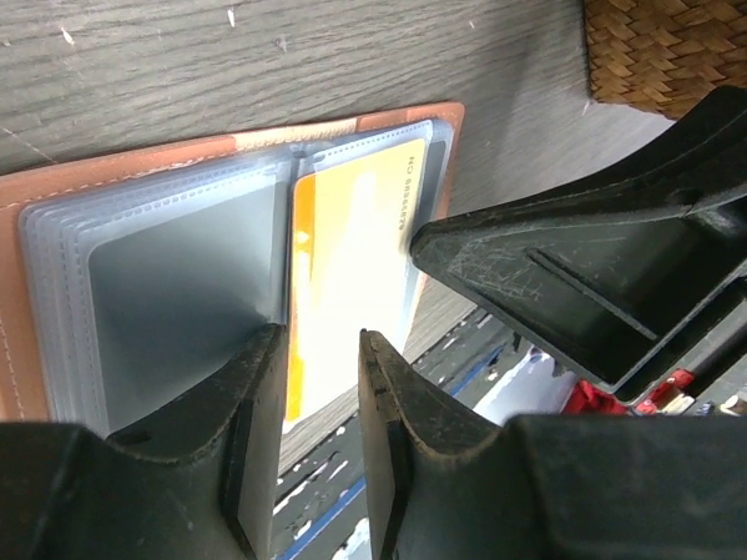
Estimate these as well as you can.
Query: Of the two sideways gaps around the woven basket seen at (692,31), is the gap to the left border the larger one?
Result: Yes
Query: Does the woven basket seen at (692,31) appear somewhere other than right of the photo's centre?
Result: No
